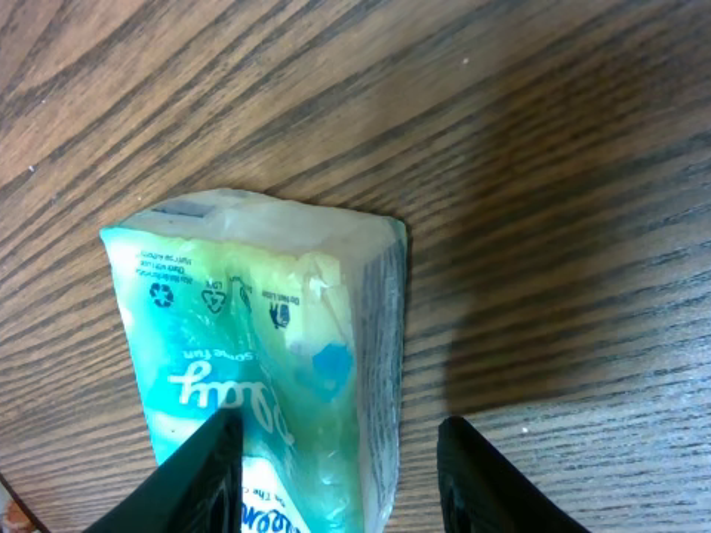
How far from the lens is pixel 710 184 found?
72mm

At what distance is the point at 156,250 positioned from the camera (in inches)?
3.38

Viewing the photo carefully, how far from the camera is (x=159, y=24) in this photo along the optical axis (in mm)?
92

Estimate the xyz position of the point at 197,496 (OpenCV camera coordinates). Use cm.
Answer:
(-2.3, 3.3, 6.8)

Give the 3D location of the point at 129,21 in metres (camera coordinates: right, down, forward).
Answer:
(-0.044, -0.048, 0.093)

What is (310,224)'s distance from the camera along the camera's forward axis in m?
0.088

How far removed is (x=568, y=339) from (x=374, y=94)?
5.7cm

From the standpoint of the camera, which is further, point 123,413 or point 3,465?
point 3,465

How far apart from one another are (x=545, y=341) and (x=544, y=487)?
3.7 cm

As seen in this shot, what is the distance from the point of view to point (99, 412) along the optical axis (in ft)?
0.501

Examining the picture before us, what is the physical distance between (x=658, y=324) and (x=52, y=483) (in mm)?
212

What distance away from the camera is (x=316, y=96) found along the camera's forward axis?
87 mm

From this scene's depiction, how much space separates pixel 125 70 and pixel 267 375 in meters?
0.069

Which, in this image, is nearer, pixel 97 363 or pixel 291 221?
pixel 291 221

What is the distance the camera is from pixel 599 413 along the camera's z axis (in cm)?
9.3

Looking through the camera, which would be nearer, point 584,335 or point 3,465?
point 584,335

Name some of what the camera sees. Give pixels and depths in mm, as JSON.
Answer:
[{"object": "teal packet", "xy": [261, 348], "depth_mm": 83}, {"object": "wooden table", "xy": [625, 222], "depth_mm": 78}]

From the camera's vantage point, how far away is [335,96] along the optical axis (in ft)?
0.281
